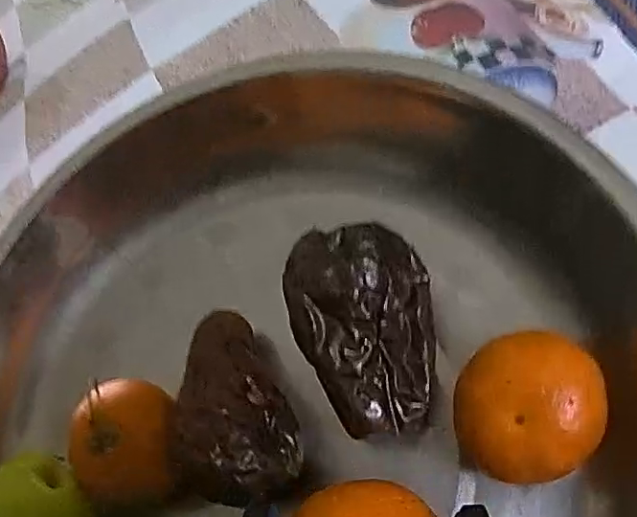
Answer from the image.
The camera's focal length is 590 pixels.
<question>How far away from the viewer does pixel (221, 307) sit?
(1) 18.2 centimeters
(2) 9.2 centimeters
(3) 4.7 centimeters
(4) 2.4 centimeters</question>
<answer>1</answer>
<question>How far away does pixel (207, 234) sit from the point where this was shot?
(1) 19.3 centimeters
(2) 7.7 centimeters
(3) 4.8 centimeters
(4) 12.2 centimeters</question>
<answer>1</answer>
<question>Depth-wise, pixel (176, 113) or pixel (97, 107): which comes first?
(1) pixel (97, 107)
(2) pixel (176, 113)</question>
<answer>2</answer>
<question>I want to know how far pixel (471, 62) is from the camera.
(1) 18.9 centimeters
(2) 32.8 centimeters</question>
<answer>1</answer>
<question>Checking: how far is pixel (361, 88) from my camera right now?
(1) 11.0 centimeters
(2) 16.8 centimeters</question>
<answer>2</answer>
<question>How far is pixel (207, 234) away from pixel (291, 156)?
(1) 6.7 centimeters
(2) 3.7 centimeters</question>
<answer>2</answer>
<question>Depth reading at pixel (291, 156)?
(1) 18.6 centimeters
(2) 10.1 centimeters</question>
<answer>1</answer>
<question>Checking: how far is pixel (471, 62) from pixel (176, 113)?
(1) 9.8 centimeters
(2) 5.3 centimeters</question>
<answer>1</answer>
